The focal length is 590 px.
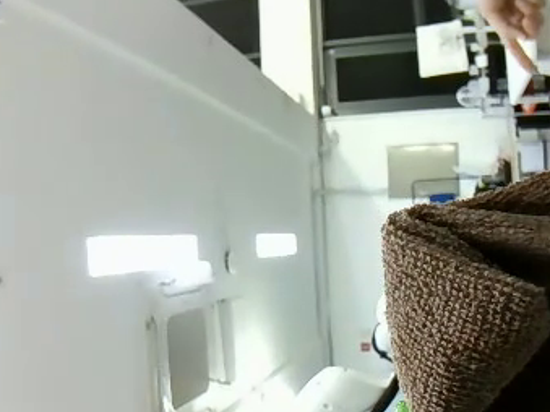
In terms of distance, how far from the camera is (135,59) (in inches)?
115.92

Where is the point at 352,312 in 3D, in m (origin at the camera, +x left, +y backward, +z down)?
(-0.811, -6.075, 1.106)

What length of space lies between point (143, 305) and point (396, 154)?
3.874 m

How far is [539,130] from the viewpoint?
4.805 m

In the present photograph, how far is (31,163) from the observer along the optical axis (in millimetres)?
2144

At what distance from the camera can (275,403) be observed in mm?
4423

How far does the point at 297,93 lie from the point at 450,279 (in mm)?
6071

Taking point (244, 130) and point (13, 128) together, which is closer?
point (13, 128)

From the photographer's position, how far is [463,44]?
4666 millimetres

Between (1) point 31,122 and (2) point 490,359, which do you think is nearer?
(2) point 490,359

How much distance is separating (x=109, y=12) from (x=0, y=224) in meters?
1.266

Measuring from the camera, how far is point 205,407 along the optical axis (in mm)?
3323

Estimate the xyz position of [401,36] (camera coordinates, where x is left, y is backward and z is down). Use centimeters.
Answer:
(-131.8, -605.1, -182.6)

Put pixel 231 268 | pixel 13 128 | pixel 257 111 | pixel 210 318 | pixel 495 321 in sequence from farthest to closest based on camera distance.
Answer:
pixel 257 111 > pixel 231 268 > pixel 210 318 > pixel 13 128 > pixel 495 321

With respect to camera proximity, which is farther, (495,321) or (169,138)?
(169,138)

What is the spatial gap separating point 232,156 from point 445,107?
279.7cm

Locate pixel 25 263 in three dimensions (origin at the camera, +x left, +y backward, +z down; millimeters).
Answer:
(929, -2063, 197)

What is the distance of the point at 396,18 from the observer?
607.6cm

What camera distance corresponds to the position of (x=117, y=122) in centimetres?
274.8

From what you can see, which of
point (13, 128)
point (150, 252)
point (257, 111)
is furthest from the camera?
point (257, 111)

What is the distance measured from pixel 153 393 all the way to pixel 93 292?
69.3cm

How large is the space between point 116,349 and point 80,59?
1306mm

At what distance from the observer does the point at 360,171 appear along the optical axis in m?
6.164
